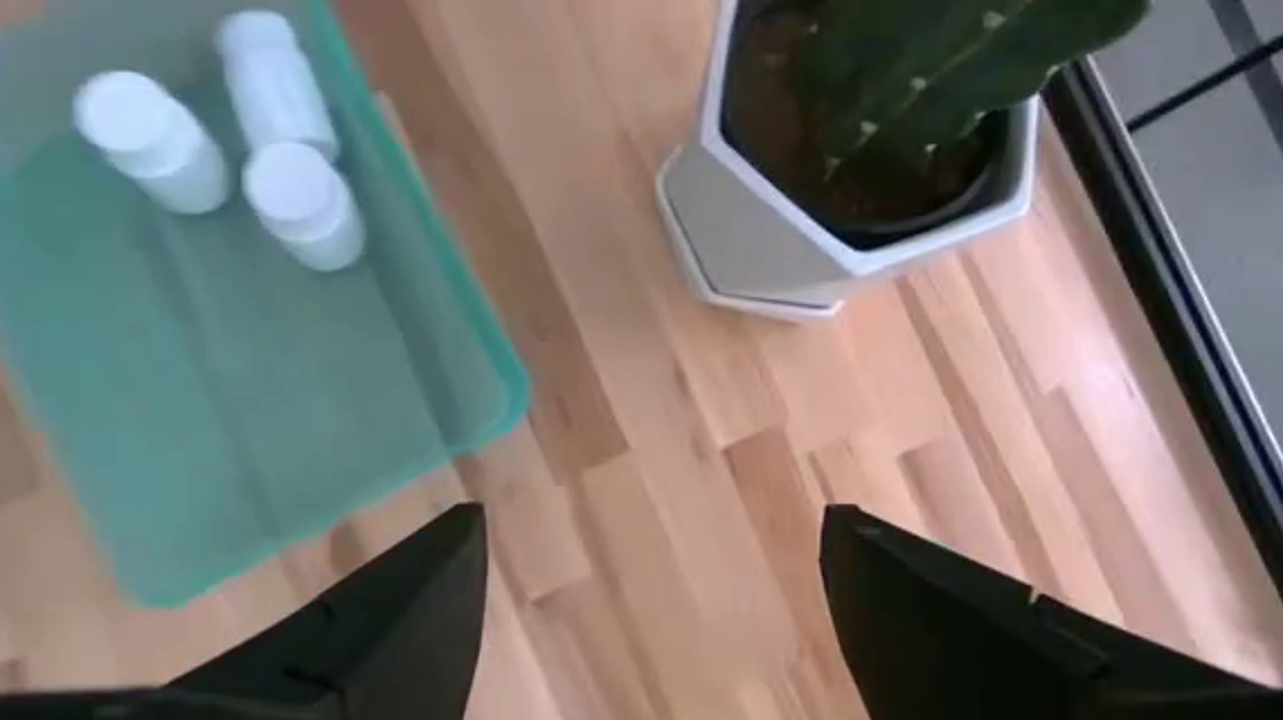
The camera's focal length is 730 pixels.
Carrying the plant pot at pixel [770, 266] to the bottle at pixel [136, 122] means a horizontal move to the left in the frame.
the on-screen vertical direction for getting the bottle to the plant pot at pixel [770, 266] is down
